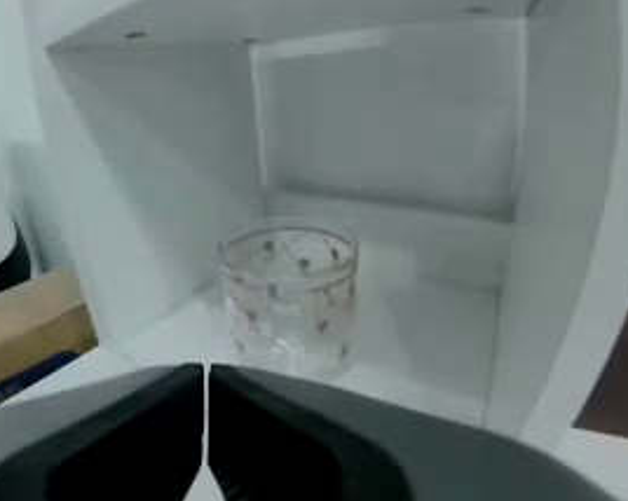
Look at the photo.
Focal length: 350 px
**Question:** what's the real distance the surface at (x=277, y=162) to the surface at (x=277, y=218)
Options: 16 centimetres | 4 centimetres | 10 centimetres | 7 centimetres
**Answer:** 7 centimetres

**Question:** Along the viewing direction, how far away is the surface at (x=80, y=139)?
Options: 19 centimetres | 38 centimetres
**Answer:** 19 centimetres

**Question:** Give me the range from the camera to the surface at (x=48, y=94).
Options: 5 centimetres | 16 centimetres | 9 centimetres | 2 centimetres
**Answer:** 16 centimetres

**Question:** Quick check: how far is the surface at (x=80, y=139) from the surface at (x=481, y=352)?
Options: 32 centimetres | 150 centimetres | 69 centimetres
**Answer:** 32 centimetres

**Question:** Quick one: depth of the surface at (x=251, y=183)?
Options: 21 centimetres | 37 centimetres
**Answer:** 37 centimetres

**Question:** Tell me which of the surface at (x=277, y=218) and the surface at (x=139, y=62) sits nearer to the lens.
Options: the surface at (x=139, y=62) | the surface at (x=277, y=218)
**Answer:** the surface at (x=139, y=62)

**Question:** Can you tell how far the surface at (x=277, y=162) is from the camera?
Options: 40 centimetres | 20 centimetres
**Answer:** 40 centimetres

